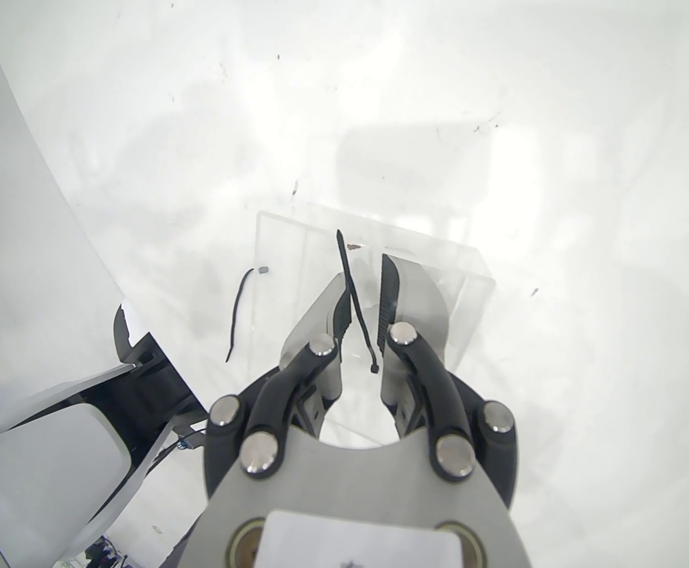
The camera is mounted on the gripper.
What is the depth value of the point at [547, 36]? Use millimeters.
87 millimeters
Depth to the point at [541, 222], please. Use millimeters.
109 millimeters
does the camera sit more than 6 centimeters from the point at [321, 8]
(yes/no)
Yes
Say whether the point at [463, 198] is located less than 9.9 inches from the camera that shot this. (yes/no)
Yes
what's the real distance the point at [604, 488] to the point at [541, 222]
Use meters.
0.162 meters
